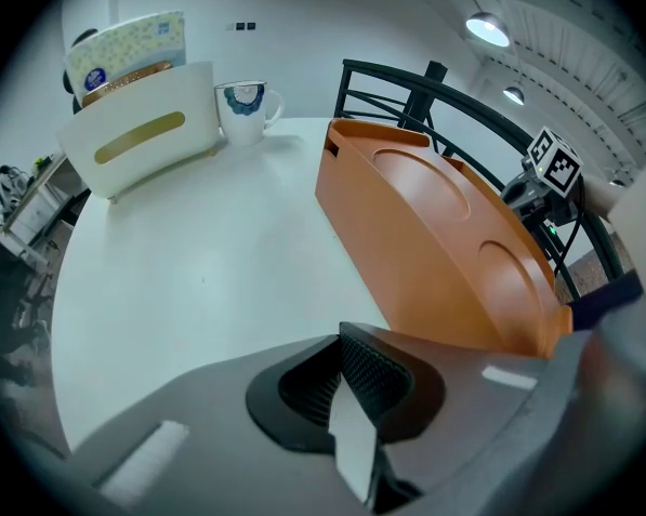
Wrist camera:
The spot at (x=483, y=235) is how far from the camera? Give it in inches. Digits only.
3.3
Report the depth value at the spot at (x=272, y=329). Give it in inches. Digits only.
4.4
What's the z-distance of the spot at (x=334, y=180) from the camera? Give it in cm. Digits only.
12.5
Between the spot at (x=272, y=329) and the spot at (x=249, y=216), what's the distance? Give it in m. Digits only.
0.108
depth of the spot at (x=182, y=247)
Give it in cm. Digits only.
12.8
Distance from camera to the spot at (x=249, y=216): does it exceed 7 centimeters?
yes
